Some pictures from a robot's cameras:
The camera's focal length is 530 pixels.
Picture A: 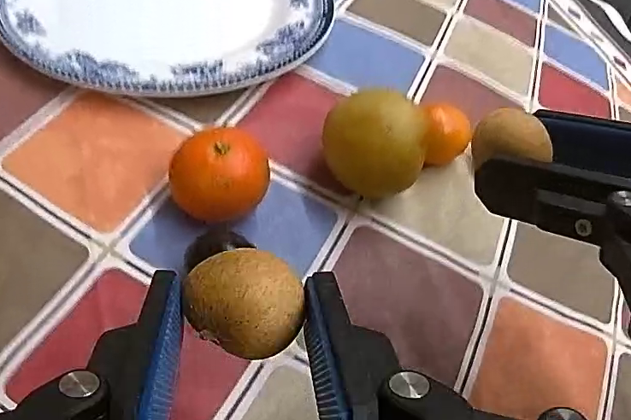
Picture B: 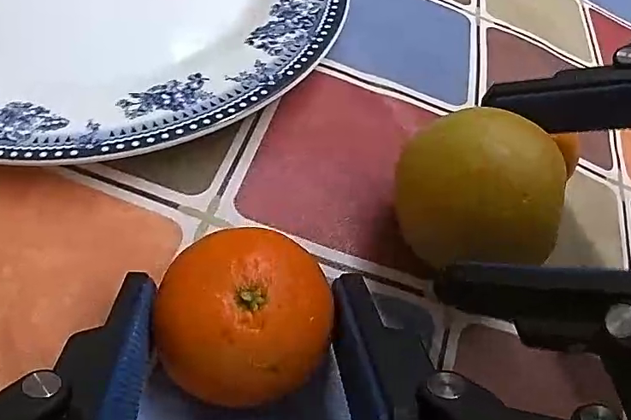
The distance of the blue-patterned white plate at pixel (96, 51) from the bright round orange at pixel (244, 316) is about 11.6 centimetres.
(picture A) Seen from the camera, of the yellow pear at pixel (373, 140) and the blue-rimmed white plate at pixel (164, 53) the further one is the blue-rimmed white plate.
